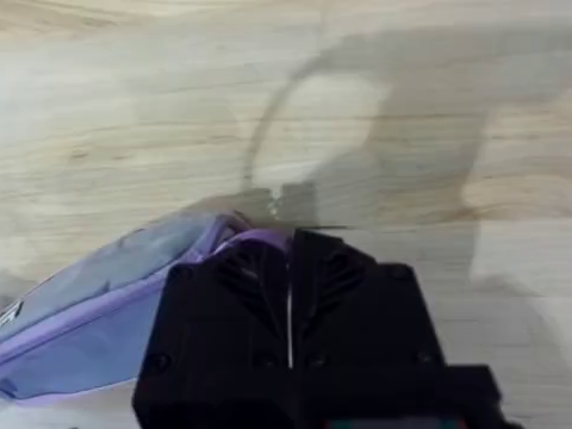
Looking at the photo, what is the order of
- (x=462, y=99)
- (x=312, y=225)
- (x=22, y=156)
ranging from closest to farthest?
(x=462, y=99)
(x=312, y=225)
(x=22, y=156)

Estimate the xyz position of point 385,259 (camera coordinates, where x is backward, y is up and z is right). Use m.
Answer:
(-0.269, -0.028, 0.061)

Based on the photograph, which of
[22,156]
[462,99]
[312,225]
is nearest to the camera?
[462,99]

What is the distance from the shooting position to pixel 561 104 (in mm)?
236

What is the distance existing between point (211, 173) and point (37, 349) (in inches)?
5.51

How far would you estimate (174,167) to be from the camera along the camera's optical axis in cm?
28.7

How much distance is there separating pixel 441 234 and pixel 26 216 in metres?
0.287

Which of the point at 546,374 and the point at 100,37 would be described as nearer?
the point at 546,374

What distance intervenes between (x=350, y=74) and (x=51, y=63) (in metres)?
0.201

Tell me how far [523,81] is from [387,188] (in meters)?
0.093

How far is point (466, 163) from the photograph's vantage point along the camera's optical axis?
9.87 inches

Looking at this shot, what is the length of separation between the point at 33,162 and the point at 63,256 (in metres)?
0.070

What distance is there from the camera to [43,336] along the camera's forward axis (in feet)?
0.763

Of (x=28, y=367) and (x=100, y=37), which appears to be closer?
(x=28, y=367)

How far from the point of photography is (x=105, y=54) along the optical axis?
28.4cm

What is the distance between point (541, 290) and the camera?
25.4cm

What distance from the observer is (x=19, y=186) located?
31.4 centimetres

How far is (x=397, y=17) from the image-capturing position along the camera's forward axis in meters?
0.246

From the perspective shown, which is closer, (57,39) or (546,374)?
(546,374)

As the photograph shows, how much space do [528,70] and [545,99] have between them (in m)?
0.018

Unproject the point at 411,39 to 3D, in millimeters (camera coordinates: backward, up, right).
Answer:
(-246, 99, 72)

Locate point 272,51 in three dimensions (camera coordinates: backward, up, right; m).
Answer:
(-0.263, 0.099, -0.008)

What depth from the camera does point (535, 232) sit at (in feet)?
0.818
